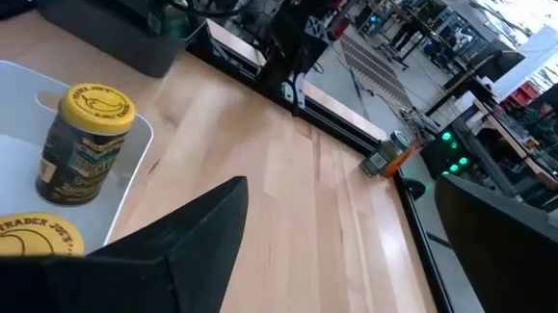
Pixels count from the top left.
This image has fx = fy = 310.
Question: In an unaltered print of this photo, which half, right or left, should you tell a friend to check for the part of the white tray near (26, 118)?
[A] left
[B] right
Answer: A

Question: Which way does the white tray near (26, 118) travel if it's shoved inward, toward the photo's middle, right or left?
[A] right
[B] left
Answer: A

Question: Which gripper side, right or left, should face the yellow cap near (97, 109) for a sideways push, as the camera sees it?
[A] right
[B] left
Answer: B

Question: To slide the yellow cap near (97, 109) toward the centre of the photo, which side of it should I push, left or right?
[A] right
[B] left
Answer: B

